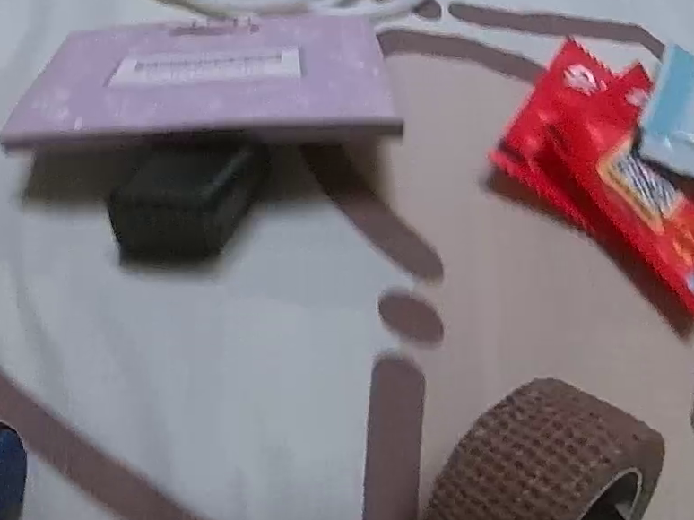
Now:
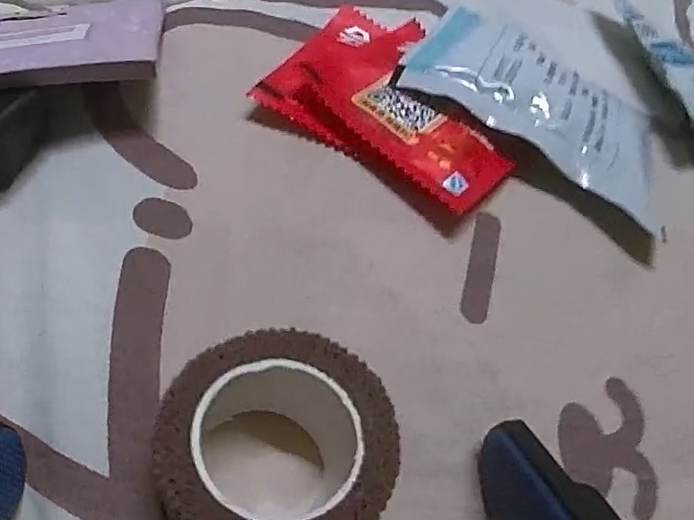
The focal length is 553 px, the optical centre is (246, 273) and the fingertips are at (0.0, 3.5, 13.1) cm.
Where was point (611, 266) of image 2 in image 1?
out of view
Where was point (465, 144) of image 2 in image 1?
out of view
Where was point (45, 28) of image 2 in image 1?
[240, 51]
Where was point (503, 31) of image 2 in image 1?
out of view
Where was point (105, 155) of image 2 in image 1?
[336, 228]
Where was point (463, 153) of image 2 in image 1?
out of view
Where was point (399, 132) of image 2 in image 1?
[645, 215]
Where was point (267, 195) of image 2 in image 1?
[520, 291]
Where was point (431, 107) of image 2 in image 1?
[673, 184]
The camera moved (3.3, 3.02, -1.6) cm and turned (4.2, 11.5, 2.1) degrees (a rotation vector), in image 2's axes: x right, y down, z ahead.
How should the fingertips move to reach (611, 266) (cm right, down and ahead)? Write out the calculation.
Same point in image 1: out of view, so can't triangulate
Depth by eye ≈ 13.6 cm
Right of the camera ≈ 10.7 cm
Down from the camera ≈ -0.2 cm
Offset = (right, down, depth) - fingertips = (10.7, -0.2, 13.6) - (0.0, 3.5, 13.1) = (10.7, -3.7, 0.5) cm
If I closed now, would that point be between the fingertips? no
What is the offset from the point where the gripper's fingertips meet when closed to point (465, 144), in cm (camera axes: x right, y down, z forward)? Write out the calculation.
Same point in image 1: out of view, so can't triangulate
Depth by eye ≈ 14.4 cm
Right of the camera ≈ 6.2 cm
Down from the camera ≈ -3.6 cm
Offset = (right, down, depth) - fingertips = (6.2, -3.6, 14.4) - (0.0, 3.5, 13.1) = (6.2, -7.1, 1.3) cm
If I closed now, would that point be between the fingertips? no
